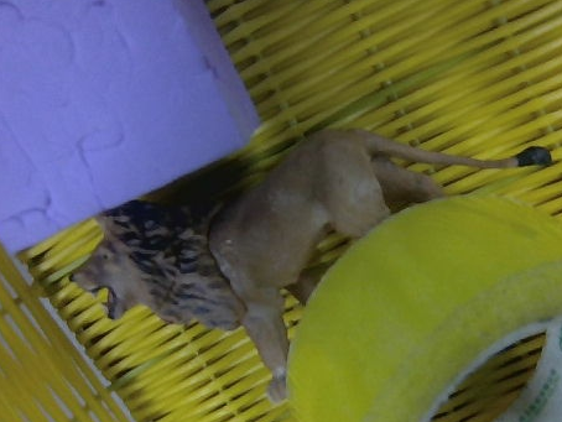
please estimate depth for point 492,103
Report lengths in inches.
approx. 7.1 in
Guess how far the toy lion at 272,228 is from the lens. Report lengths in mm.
approx. 163 mm
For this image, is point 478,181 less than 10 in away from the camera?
yes
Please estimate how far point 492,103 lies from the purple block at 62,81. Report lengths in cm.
approx. 12.6 cm
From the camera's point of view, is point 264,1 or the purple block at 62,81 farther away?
point 264,1
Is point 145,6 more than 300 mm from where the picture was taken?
no
